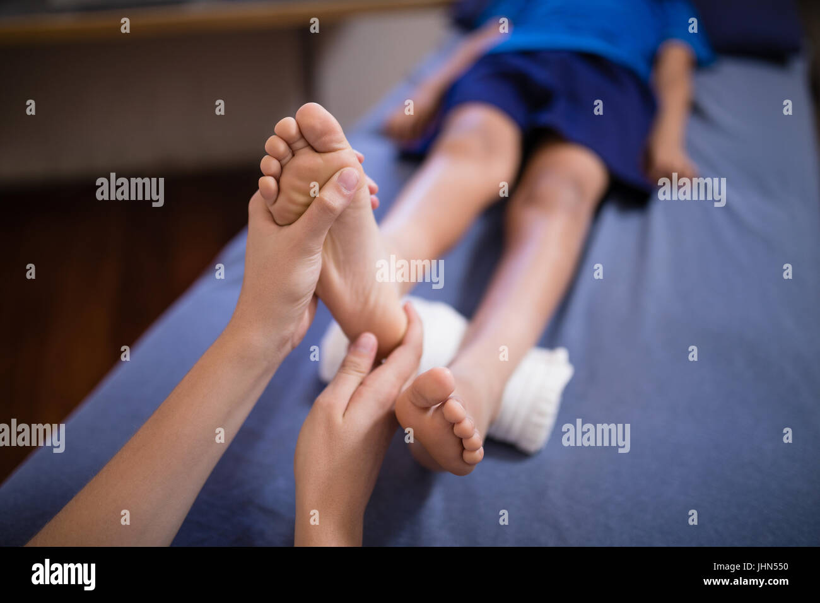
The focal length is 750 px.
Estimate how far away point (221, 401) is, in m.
0.671
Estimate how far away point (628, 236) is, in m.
1.045
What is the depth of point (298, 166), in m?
0.664
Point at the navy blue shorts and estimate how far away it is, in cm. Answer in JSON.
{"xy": [563, 105], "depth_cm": 104.4}
